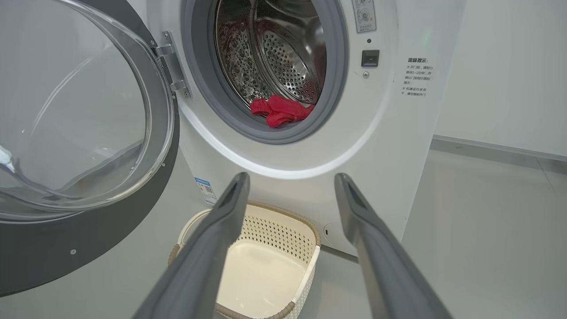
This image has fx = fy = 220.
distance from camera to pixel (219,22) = 45.5 centimeters
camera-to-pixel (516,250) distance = 49.7 centimeters
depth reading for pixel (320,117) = 36.5 centimeters
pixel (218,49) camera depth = 48.8 centimeters
